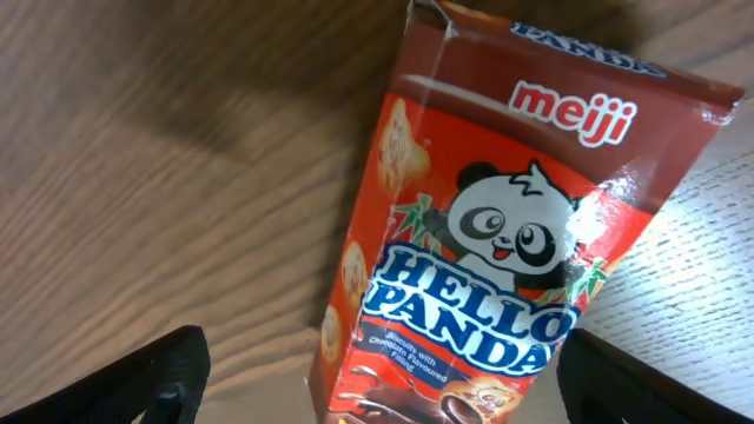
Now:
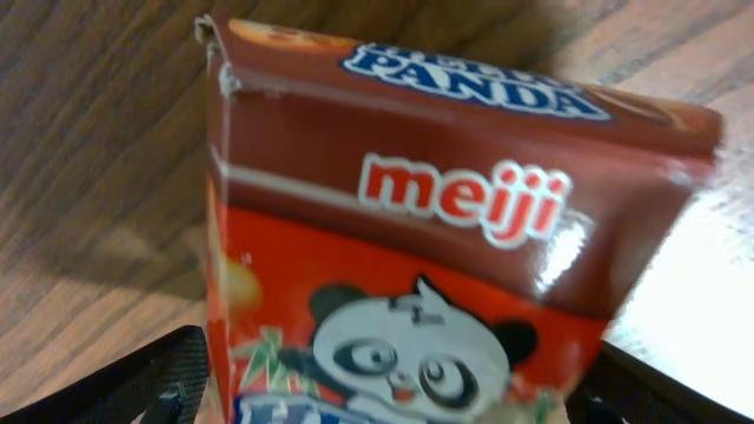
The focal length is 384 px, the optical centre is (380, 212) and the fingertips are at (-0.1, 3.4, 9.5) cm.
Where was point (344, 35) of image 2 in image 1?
[500, 16]
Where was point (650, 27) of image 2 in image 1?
[712, 35]
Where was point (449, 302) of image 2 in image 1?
[549, 182]
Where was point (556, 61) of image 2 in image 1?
[635, 52]
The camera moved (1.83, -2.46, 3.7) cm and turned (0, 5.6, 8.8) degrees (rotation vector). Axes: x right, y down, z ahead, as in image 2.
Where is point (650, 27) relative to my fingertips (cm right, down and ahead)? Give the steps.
Same point in image 1: (712, 35)
Lens distortion: small
Corrected for the turn = (712, 35) rotated by (0, -5.6, -8.8) degrees = (624, 5)
Disparity in x = 624 − 650 = -26 px
Pixels from centre = 624 − 380 = 244 px
Depth = (focal length × move right − pixels from centre × move ahead) / disparity = (384 × 1.83 − 244 × 3.7) / (-26) = (702.72 − 902.8) / (-26) = -200.08 / (-26) = 7.7 cm
Right of the camera = (x − centre x) × depth / focal length = (650 − 380) × 7.7 / 384 = 5.4 cm
Down from the camera = (y − centre y) × depth / focal length = (27 − 212) × 7.7 / 384 = -3.7 cm
From the fingertips = (right, down, depth) − fingertips = (5.4, -3.7, 7.7) − (-0.1, 3.4, 9.5) = (5.5, -7.1, -1.8) cm
Between the fingers? no
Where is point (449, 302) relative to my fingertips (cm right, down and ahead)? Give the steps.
Same point in image 1: (549, 182)
Lens distortion: small
Corrected for the turn = (549, 182) rotated by (0, -5.6, -8.8) degrees = (500, 161)
Disparity in y = 161 − 302 = -141 px
Pixels from centre = 161 − 212 = -51 px
Depth = (focal length × move down − pixels from centre × move ahead) / disparity = (384 × (-2.46) − (-51) × 3.7) / (-141) = (-944.64 − (-188.7)) / (-141) = -755.94 / (-141) = 5.4 cm
Right of the camera = (x − centre x) × depth / focal length = (449 − 380) × 5.4 / 384 = 1.0 cm
Down from the camera = (y − centre y) × depth / focal length = (302 − 212) × 5.4 / 384 = 1.3 cm
From the fingertips = (right, down, depth) − fingertips = (1.0, 1.3, 5.4) − (-0.1, 3.4, 9.5) = (1.1, -2.1, -4.1) cm
Between the fingers? no
